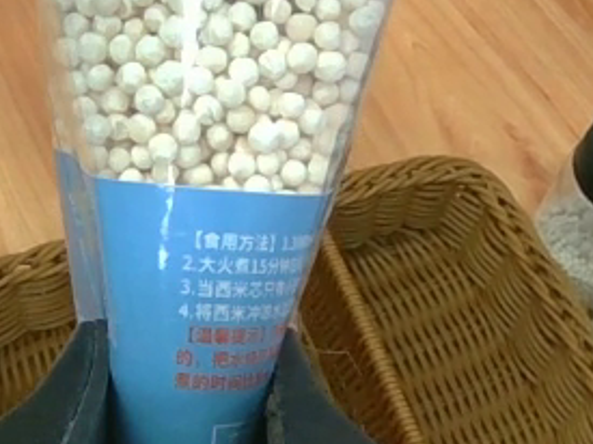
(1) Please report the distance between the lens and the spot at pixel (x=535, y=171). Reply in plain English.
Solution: Depth: 57.2 cm.
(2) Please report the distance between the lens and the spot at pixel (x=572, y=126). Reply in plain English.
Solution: Depth: 59.7 cm.
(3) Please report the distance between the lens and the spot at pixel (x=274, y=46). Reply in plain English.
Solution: Depth: 11.4 cm.
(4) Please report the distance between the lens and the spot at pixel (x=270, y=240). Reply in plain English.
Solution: Depth: 11.5 cm.
